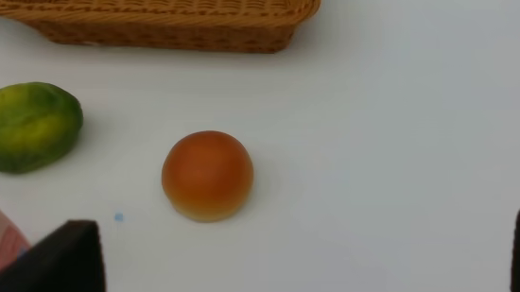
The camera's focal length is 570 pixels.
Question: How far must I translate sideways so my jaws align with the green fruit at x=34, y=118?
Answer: For the green fruit at x=34, y=118: 18.5 centimetres left.

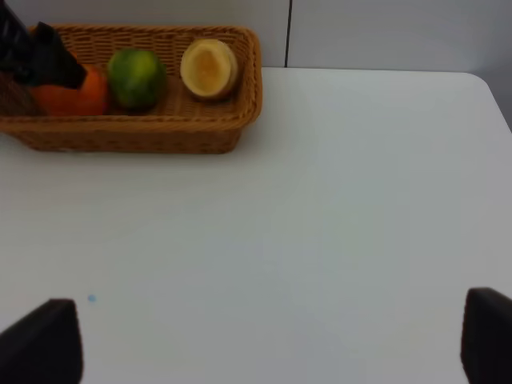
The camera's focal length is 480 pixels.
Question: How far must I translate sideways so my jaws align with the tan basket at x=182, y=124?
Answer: For the tan basket at x=182, y=124: 7.4 centimetres left.

